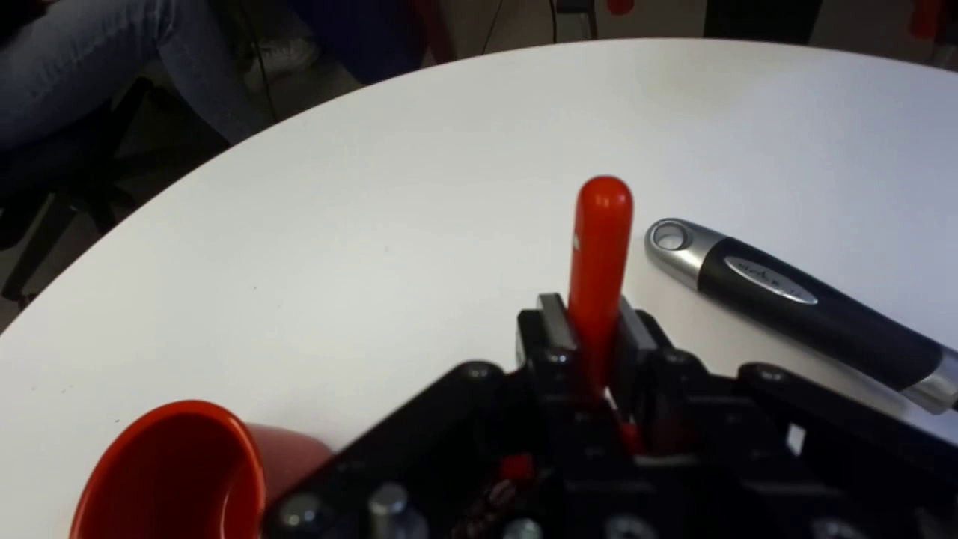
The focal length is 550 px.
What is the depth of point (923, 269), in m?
0.239
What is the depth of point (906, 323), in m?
0.234
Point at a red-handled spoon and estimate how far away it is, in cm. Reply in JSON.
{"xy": [601, 231], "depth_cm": 13.8}
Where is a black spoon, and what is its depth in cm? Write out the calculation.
Position in the image: (808, 313)
Edge pixels: (791, 336), (820, 280)
Size in pixels = sqrt((820 - 791)^2 + (336 - 280)^2) = 63 px
Actual size ≈ 2.6 cm
Distance = focal length * actual size / size in pixels = 550 * 2.6 / 63 = 22.7 cm
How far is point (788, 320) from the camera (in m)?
0.230
